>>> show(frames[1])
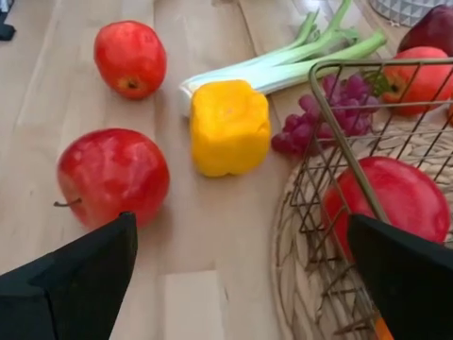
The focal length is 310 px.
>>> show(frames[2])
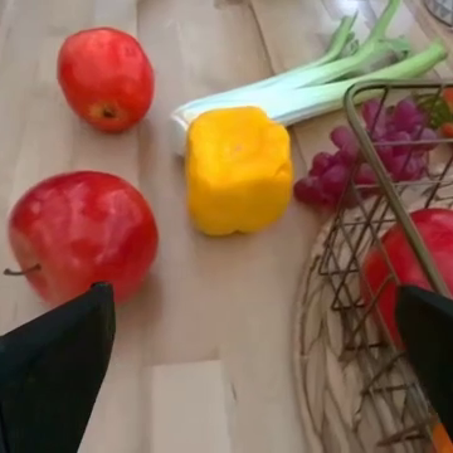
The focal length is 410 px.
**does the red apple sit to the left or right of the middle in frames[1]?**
Left

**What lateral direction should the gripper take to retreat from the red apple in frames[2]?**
Right

